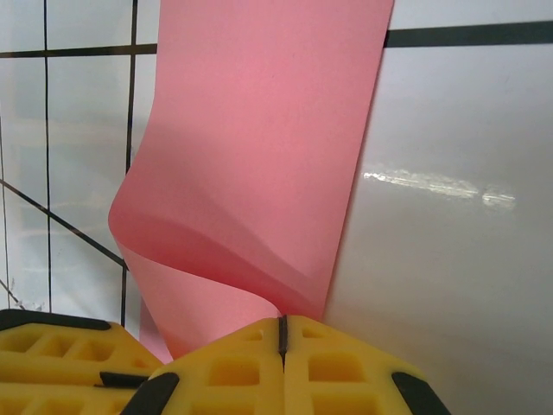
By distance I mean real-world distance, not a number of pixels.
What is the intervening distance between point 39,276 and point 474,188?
0.288 metres

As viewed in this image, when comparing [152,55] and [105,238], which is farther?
[105,238]

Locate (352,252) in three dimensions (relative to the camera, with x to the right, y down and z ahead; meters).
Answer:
(0.020, 0.011, 0.092)

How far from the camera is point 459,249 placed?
76mm

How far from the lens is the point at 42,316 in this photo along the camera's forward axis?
119mm

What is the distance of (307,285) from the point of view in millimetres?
102

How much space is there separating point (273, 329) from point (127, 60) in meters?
0.134

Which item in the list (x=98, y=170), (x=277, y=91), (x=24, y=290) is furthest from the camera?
(x=24, y=290)

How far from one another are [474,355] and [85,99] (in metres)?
0.200

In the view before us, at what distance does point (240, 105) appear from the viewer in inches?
4.37

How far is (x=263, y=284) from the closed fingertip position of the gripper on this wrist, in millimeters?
22

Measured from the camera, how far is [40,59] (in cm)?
21.1

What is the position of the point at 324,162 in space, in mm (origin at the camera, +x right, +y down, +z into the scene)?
(13, -14, 94)

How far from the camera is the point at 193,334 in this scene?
4.85 inches

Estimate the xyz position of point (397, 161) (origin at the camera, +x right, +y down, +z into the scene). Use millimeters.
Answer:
(29, -12, 82)

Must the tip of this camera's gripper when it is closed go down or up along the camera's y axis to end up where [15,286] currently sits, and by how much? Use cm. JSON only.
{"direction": "down", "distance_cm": 3.1}

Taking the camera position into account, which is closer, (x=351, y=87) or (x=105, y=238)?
(x=351, y=87)

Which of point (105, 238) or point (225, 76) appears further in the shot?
point (105, 238)

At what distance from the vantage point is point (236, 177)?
11.5 cm

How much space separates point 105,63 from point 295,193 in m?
0.124

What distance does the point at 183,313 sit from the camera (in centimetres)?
12.4

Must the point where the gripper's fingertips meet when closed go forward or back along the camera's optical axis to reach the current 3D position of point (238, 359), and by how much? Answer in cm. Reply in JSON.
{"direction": "back", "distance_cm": 2.3}

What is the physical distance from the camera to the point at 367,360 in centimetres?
6.7

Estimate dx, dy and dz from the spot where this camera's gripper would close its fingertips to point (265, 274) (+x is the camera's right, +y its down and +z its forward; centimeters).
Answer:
(-0.5, -1.4, 1.8)

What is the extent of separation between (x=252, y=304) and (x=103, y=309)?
0.402 ft

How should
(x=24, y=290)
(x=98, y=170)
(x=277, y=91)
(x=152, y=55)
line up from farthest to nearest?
(x=24, y=290) > (x=98, y=170) > (x=152, y=55) > (x=277, y=91)

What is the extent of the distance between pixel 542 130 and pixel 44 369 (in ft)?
0.442
